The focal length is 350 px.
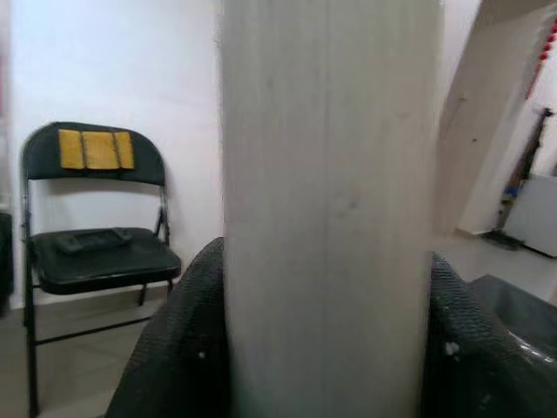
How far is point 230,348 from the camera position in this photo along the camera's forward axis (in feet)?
0.205

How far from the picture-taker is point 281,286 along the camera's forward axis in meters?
0.057

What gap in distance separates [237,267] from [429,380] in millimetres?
40

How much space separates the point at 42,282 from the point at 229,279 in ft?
3.335

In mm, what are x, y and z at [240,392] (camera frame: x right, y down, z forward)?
(-7, 34, 62)

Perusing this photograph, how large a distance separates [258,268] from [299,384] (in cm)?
2.1

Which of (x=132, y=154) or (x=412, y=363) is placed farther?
(x=132, y=154)

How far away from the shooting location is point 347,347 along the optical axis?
0.057m

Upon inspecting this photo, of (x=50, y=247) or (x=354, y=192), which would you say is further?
(x=50, y=247)

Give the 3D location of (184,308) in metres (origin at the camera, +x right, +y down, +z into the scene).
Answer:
(-0.017, 0.019, 0.064)

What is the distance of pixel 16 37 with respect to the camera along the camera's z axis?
94.3 centimetres

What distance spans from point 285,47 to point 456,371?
0.059 meters

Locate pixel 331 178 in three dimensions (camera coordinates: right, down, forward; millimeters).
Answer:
(8, -4, 56)

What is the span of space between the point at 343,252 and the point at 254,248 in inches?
0.58

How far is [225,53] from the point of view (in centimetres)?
6.2

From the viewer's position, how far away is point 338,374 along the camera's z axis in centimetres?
5.8

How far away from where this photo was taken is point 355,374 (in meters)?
0.058

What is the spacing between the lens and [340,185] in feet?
0.182

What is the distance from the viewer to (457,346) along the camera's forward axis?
0.187 ft

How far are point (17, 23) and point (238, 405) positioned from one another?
122.8 cm

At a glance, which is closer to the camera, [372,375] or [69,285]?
[372,375]
